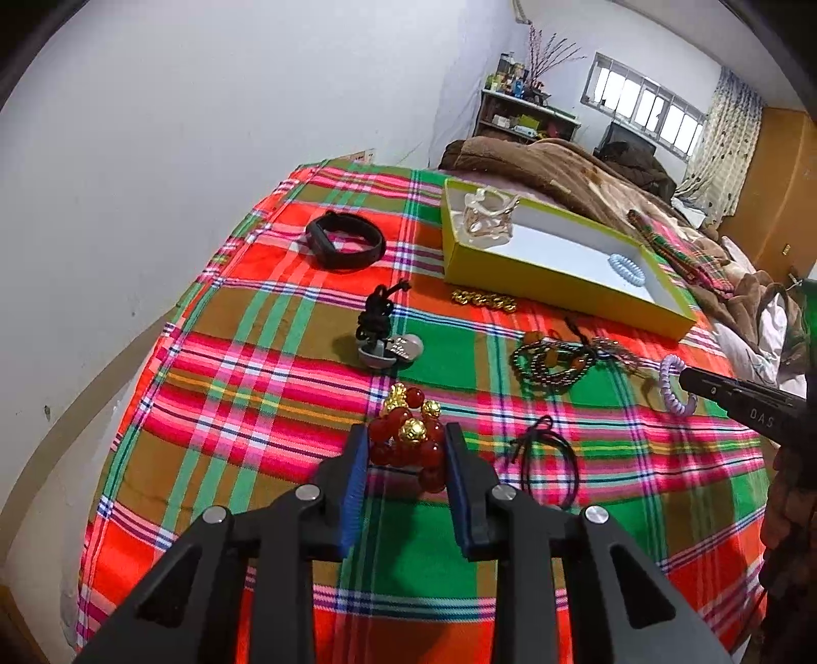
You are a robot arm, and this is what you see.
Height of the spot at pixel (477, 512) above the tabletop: 57 mm.
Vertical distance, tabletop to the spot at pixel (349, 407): 0 mm.
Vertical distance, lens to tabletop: 133 mm.
